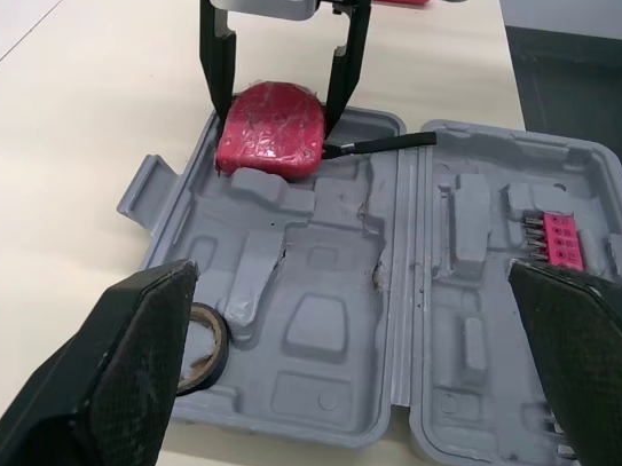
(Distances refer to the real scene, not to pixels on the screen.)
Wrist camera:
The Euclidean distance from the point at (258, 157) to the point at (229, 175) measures 0.021 m.
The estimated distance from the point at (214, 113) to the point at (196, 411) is 0.176 m.
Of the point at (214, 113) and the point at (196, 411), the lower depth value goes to the point at (196, 411).
